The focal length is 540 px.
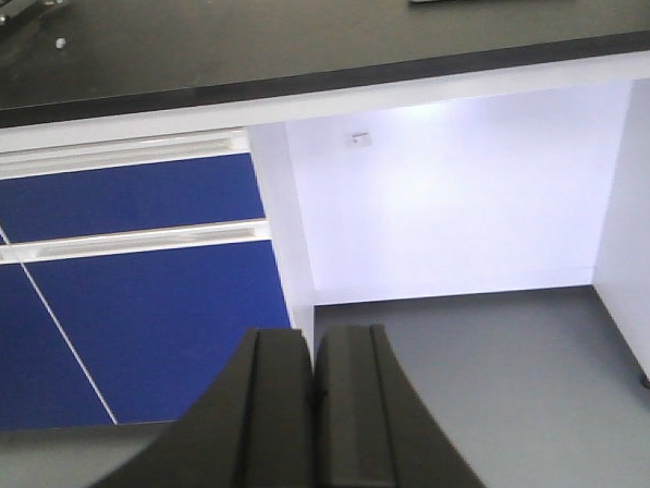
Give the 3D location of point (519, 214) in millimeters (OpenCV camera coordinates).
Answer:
(427, -65, 1187)

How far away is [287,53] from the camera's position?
2.241ft

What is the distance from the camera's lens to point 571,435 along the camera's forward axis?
104.8 centimetres

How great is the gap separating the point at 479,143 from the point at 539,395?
52.9cm

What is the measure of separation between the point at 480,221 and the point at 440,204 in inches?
4.10

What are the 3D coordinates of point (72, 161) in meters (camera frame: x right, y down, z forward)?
(-0.341, -0.111, 0.721)

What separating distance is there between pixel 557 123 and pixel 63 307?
96.0 centimetres

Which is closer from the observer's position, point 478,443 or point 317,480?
point 317,480

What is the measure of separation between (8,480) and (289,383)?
4.278ft

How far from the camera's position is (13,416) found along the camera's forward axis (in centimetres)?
107.1

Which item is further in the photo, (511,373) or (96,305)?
(511,373)

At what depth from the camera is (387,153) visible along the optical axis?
1.097 m

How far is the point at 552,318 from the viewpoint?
4.191ft

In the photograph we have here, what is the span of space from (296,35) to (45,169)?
390 millimetres

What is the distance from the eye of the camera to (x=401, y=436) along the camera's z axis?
8.1 cm

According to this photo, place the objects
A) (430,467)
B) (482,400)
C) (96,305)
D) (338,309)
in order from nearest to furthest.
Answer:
(430,467), (96,305), (482,400), (338,309)

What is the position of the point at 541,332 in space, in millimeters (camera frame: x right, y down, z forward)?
(494, 202, 1250)

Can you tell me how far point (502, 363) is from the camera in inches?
47.19

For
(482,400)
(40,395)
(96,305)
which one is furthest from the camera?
(482,400)

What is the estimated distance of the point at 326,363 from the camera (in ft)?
0.327

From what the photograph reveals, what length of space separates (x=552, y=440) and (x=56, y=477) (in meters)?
0.990

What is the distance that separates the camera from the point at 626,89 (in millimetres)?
1013

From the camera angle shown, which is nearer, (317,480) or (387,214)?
(317,480)
